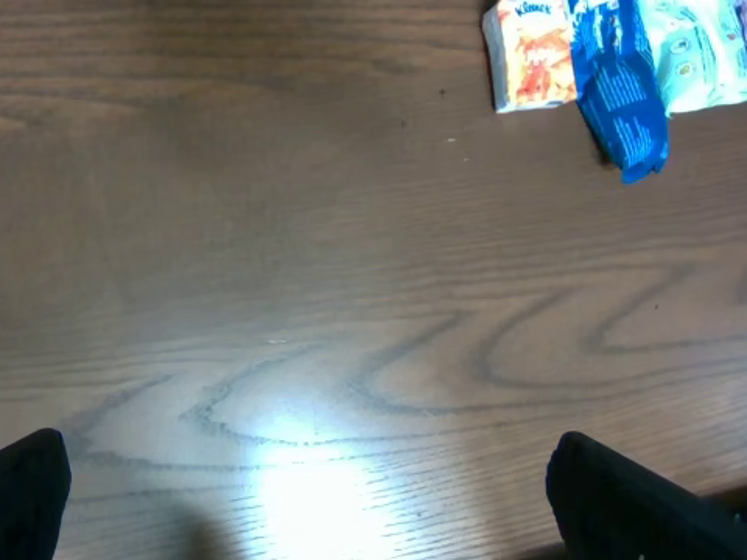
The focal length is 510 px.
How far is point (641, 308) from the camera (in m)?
0.407
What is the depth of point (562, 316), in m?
0.396
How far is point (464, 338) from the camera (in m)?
0.384
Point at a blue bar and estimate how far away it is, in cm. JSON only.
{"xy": [621, 94], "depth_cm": 37.1}
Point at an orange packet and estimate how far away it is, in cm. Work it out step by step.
Location: (533, 58)
Edge pixels: (490, 58), (570, 48)
Size in the image = √((570 − 490)² + (58 − 48)²) = 81 px
Real size ≈ 5.6 cm
Depth = focal length × real size / size in the image = 510 × 5.6 / 81 = 35.3 cm
